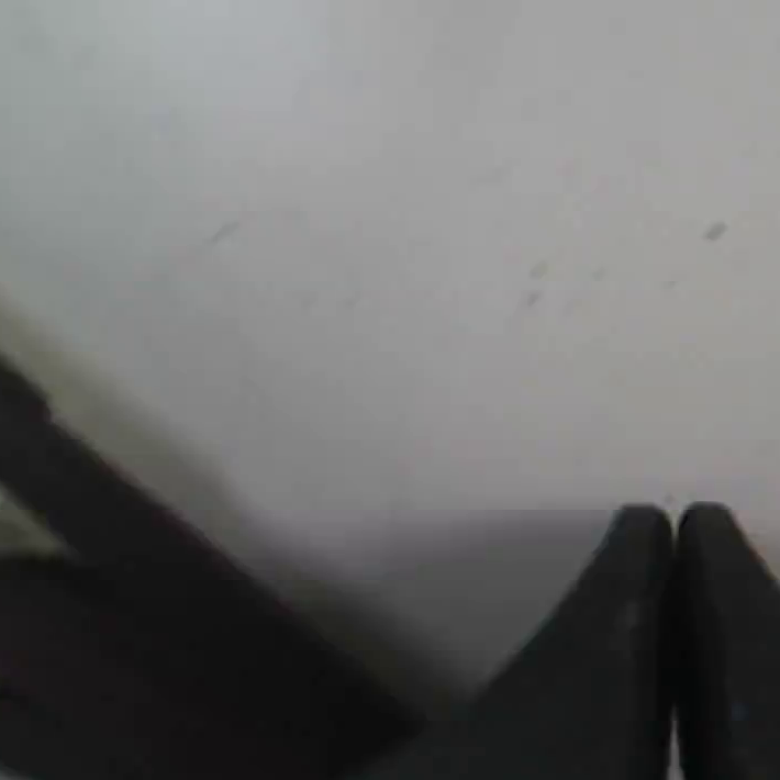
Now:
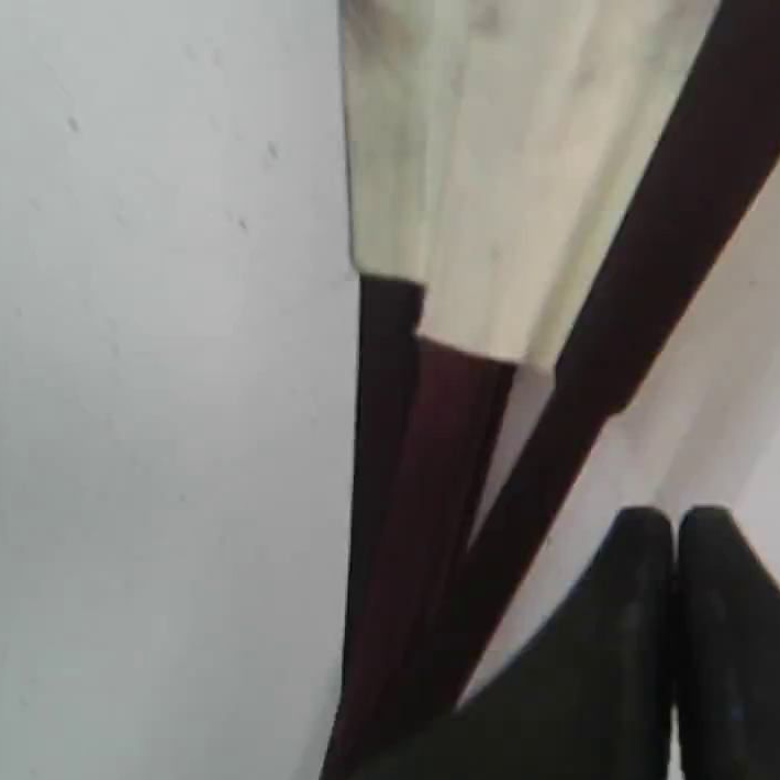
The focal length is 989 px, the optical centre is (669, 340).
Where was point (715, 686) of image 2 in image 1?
on the gripper
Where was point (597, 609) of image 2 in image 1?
on the gripper
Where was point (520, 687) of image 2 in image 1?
on the gripper
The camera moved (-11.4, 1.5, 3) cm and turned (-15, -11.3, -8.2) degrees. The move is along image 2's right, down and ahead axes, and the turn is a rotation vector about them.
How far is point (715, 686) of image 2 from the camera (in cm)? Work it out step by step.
Match in image 1: it moves with the camera, so can't triangulate
Depth by eye ≈ 7.6 cm
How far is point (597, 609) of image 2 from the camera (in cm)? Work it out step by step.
Match in image 1: it moves with the camera, so can't triangulate
Depth by eye ≈ 8.9 cm
